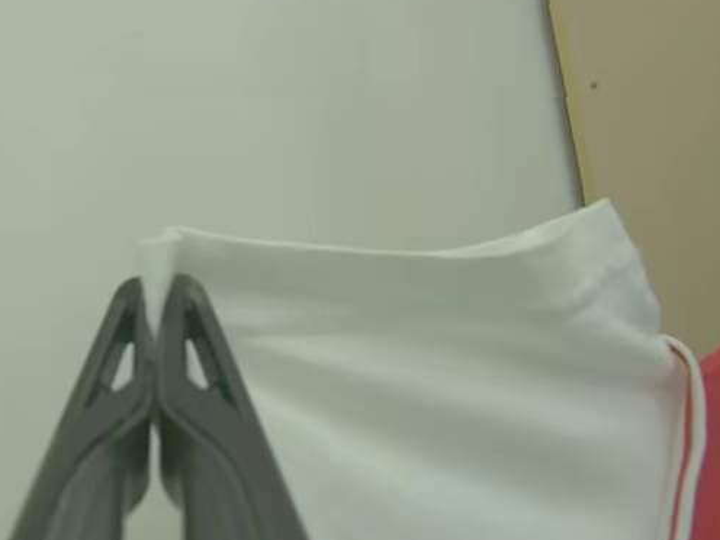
If I'm looking through this camera, how far away is the spot at [74, 129]?
[A] 142 mm [B] 560 mm [C] 282 mm
-> [B]
What's the distance to the spot at [37, 195] from the camera position?
[A] 540 mm [B] 332 mm
-> [A]
Please estimate how far the spot at [29, 15] lies from the spot at [45, 190].
[A] 154 mm [B] 44 mm [C] 82 mm
-> [A]
the depth at the spot at [45, 190]?
[A] 544 mm [B] 249 mm [C] 1186 mm
-> [A]
What is the Euclidean distance between the spot at [6, 208] and the spot at [74, 129]?
[A] 90 mm [B] 52 mm
-> [A]
Where along the depth axis is the spot at [5, 375], counting from the camera?
[A] 1002 mm [B] 505 mm [C] 255 mm
-> [B]
What's the camera's distance to the spot at [6, 208]?
[A] 526 mm [B] 949 mm [C] 292 mm [D] 1712 mm
-> [A]
